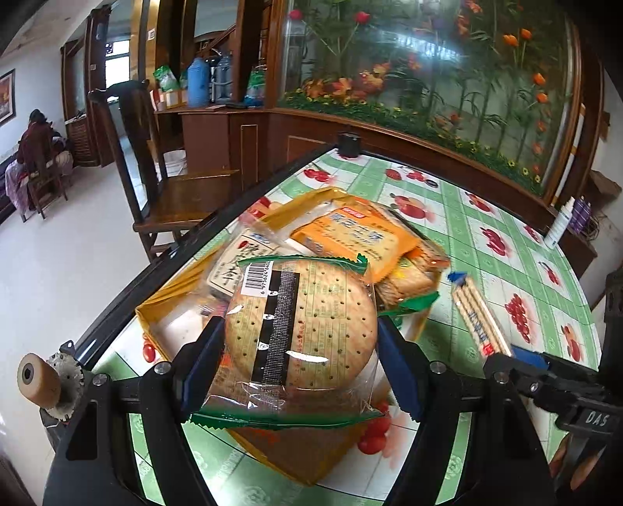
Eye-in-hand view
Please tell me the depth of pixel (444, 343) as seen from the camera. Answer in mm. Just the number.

205

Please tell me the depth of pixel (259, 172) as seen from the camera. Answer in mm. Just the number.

1483

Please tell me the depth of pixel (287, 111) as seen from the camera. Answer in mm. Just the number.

1187

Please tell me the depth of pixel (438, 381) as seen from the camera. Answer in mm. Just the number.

62

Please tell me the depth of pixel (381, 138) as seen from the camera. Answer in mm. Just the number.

1103

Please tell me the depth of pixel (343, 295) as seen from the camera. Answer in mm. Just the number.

116

